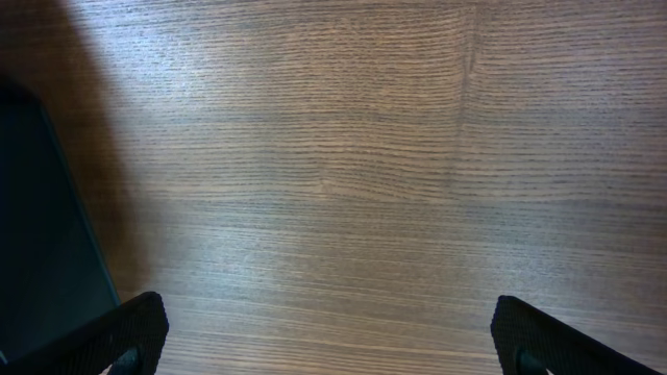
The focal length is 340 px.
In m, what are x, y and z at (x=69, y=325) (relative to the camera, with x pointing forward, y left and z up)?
(0.214, 0.167, -0.089)

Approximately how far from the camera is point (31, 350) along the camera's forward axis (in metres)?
0.188

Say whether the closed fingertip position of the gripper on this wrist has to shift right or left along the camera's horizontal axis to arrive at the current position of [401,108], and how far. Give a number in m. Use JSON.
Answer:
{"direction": "right", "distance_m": 0.039}

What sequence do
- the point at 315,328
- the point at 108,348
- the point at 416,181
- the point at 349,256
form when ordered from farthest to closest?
the point at 315,328
the point at 349,256
the point at 416,181
the point at 108,348

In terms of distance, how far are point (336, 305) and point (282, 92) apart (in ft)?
0.495

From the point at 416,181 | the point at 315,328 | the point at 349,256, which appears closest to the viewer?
the point at 416,181

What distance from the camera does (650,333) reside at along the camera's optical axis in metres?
0.212

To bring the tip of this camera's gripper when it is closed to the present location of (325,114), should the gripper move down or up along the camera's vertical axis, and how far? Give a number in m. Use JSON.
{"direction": "up", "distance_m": 0.075}

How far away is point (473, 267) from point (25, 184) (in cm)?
27.4

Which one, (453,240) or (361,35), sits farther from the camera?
(453,240)

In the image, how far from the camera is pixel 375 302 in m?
0.235

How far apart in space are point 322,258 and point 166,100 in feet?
0.454

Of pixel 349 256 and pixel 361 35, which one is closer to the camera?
pixel 361 35

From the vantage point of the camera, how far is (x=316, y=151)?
198mm

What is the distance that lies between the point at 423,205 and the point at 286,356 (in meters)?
0.169

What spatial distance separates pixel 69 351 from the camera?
6.1 centimetres

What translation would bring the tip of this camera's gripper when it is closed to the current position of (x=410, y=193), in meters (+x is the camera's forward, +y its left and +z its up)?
(0.105, -0.047, 0.031)

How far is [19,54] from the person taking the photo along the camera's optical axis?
202 mm

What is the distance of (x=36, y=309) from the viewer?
0.636ft

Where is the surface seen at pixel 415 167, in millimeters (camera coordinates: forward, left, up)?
(193, -48, 11)

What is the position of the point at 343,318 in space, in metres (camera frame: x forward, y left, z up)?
(0.245, -0.009, -0.096)

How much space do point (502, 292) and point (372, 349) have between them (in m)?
0.103

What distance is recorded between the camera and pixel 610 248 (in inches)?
7.65

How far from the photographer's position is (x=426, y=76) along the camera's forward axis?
0.173m

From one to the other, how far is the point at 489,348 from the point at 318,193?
0.540ft

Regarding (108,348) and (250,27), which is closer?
(108,348)

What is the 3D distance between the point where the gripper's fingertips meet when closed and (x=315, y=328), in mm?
174
